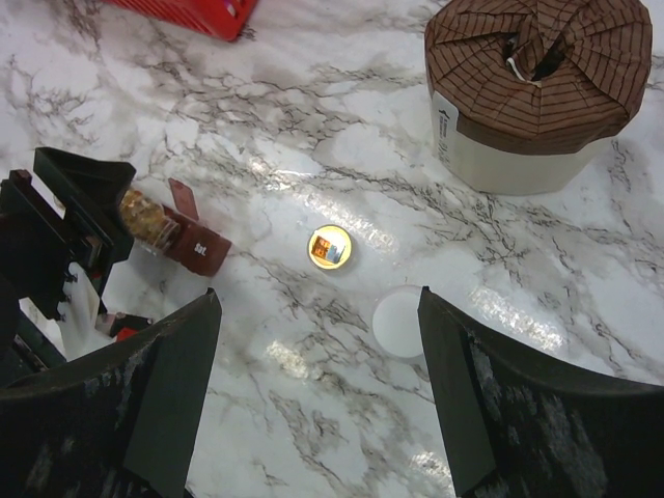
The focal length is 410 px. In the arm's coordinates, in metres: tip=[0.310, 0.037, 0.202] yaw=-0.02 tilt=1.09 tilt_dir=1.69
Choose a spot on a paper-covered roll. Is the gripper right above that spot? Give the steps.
Paper-covered roll: pixel (535, 80)
Where the gripper would land: (369, 316)
Gap right in the picture ≈ 0.103 m
Gap up in the picture ≈ 0.131 m
Picture right, in the arm's axes = (cos(yaw), sin(yaw)) = (cos(-0.02), sin(-0.02)) = (1.000, -0.020)
Picture up, in the arm's axes = (-sin(yaw), cos(yaw)) = (0.020, 1.000)
Move = gap right × picture right + gap up × picture up = 0.103 × (1.000, -0.020) + 0.131 × (0.020, 1.000) = (0.106, 0.129) m
Goal = tip + move = (0.310, 0.037) + (0.106, 0.129) = (0.416, 0.166) m
Distance to move = √(0.106² + 0.129²) = 0.167 m
Lined up (within 0.02 m)? 0.167 ≥ 0.02, so no
